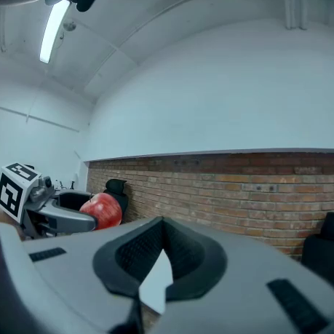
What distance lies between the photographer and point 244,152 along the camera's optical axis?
592mm

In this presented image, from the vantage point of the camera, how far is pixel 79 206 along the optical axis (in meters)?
0.20

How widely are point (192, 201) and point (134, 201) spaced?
2.204 feet

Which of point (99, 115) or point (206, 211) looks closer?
point (206, 211)

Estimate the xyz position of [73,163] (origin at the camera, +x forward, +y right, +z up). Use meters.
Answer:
(1.975, -2.026, 0.070)

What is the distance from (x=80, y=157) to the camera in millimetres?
2094

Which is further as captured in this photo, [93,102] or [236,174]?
[93,102]

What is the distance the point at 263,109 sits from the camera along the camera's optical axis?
47.9 cm

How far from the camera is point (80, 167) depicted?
2079 mm

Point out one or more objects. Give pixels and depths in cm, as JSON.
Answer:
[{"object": "apple", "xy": [102, 208], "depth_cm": 16.6}]

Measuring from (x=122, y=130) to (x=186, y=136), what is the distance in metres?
0.87

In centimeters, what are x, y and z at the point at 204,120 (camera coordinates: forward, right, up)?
(69.1, 25.1, 31.1)

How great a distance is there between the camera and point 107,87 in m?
1.94

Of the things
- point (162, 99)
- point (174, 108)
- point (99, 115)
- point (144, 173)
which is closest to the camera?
point (174, 108)

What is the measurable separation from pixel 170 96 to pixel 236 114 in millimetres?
598

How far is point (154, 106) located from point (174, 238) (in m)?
1.12

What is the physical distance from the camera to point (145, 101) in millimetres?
1072

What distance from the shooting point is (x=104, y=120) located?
162.9 cm
